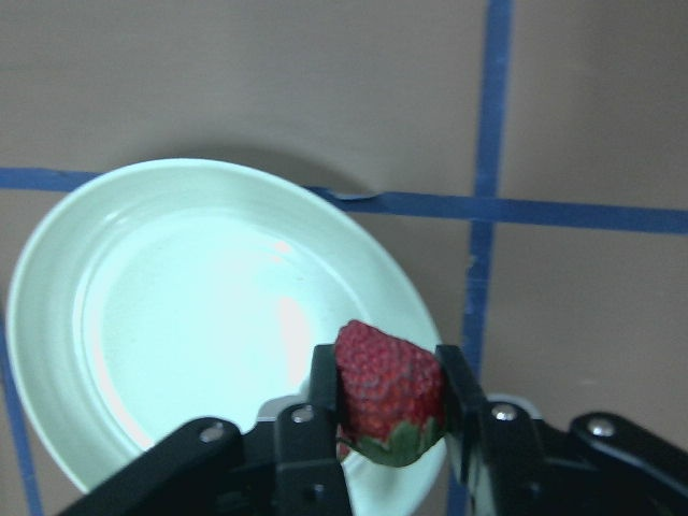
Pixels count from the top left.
In camera coordinates, point [26, 280] has a depth of 21.7 cm.
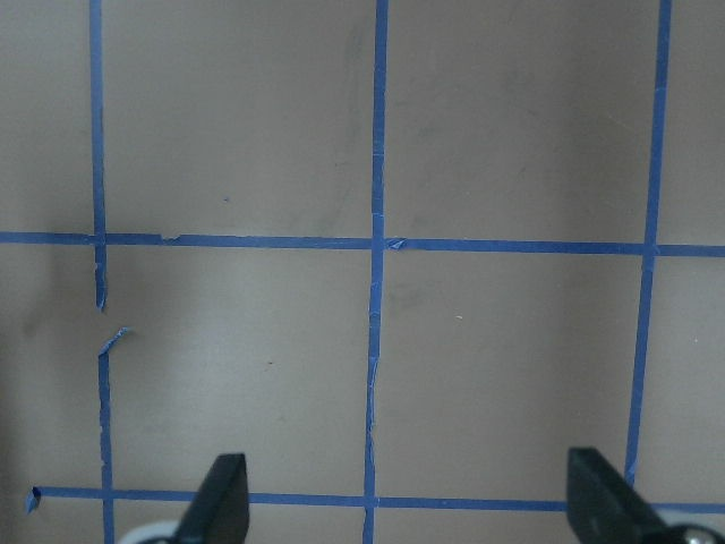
In camera coordinates, point [219, 166] has a depth of 45.1 cm.
